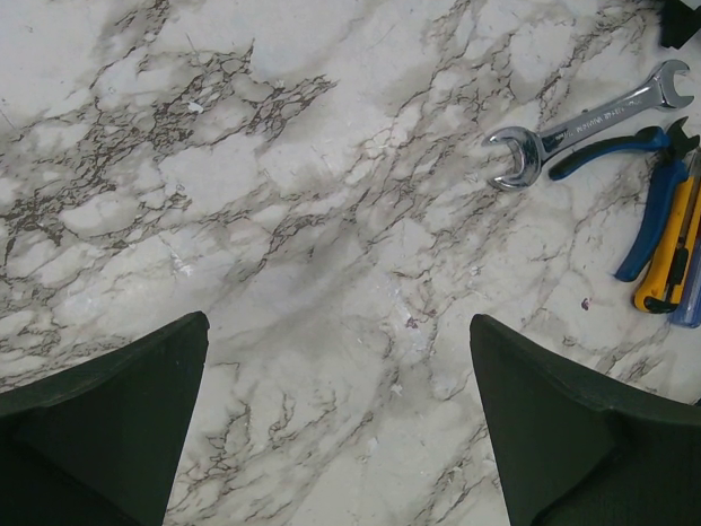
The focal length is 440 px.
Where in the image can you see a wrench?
(581, 126)

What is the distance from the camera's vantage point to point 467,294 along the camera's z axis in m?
0.319

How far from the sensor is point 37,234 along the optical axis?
0.802ft

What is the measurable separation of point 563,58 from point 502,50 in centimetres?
5.7

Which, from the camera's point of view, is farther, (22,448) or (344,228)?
(344,228)

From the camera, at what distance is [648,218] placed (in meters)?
0.361

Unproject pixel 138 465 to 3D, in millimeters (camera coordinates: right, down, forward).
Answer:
(-50, 47, 103)

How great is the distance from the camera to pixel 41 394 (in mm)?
82

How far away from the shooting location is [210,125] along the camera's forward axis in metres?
0.272

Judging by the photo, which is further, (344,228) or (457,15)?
(457,15)

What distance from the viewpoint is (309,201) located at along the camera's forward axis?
288 millimetres

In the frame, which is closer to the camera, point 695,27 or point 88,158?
point 88,158

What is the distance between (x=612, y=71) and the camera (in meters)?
0.362

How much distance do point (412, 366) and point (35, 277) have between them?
9.20 inches

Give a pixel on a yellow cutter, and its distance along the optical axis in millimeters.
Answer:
(675, 247), 357 millimeters

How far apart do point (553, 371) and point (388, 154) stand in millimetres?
233

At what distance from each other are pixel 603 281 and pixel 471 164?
5.90 inches

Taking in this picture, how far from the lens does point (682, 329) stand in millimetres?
377

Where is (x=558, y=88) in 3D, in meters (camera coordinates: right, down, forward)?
(0.164, -0.138, 0.346)
